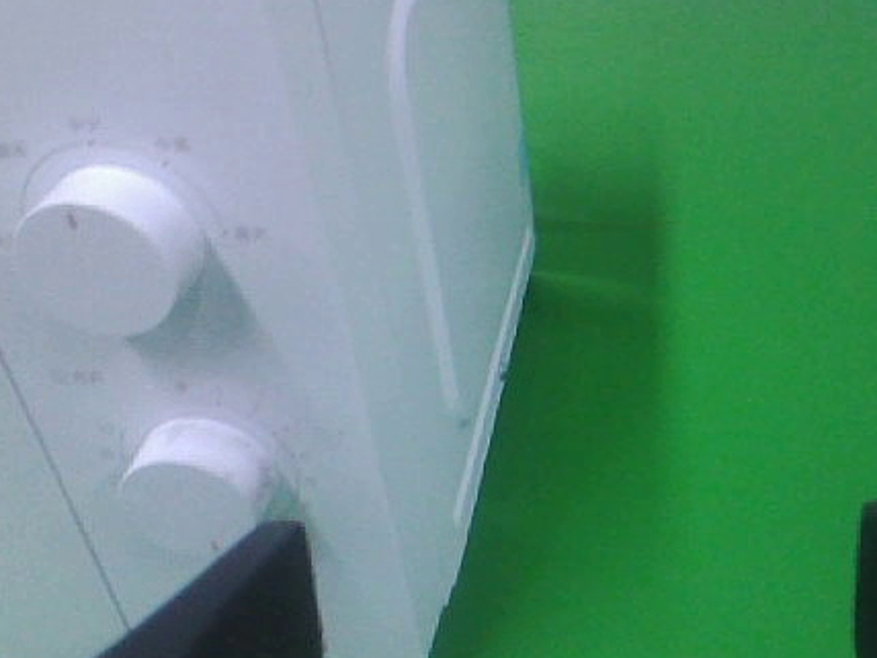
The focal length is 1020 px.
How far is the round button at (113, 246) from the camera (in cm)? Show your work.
Real span ≈ 4.0 cm
Opposite edges: (51, 313), (167, 189)
Span in the image = √((167 - 51)² + (313 - 189)²) = 170 px
Depth = focal length · real span / span in the image = 1020 · 4.0 / 170 = 24.0 cm
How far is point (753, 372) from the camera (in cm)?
49.1
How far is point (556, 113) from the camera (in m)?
0.772
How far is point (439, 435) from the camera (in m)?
0.347
